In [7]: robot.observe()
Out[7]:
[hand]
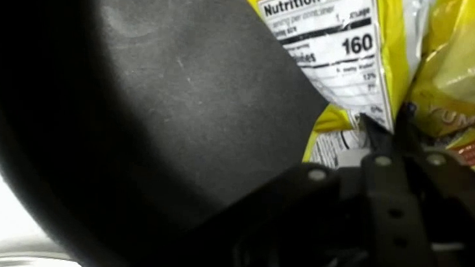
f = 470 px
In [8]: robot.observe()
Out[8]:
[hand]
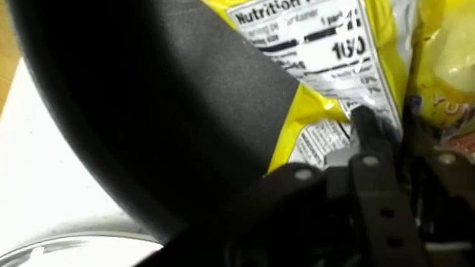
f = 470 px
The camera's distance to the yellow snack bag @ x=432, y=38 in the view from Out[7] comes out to 0.137 m.
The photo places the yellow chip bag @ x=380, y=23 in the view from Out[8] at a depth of 0.136 m.
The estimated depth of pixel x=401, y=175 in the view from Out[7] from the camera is 0.111 m.
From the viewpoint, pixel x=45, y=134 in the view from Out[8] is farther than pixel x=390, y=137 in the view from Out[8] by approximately 0.120 m.
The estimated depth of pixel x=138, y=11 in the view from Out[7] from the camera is 0.229 m.
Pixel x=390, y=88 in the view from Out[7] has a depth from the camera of 0.141 m.
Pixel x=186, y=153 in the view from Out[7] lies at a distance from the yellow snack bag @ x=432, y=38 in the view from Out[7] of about 0.141 m.
